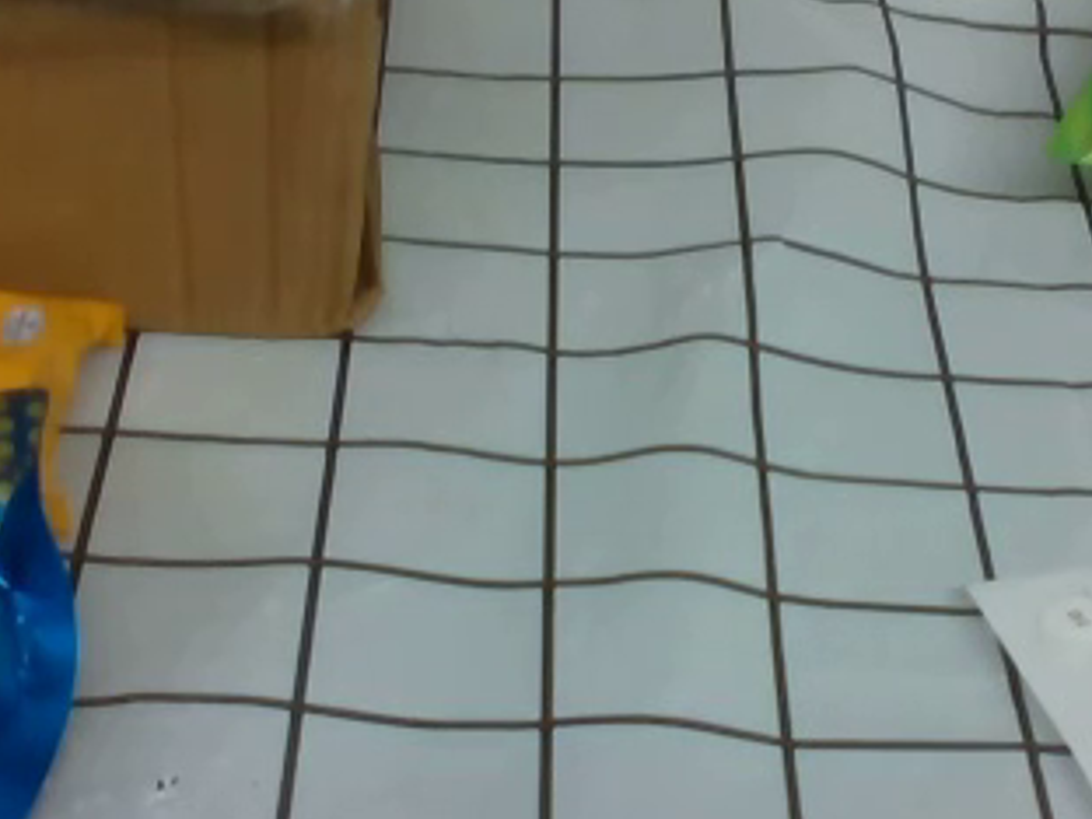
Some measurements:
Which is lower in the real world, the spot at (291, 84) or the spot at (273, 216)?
The spot at (273, 216).
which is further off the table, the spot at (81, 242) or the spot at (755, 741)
The spot at (81, 242).
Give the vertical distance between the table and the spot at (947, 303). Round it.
0 cm.
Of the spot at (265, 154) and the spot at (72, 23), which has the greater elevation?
The spot at (72, 23).
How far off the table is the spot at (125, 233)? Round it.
3 cm.
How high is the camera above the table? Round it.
31 cm.
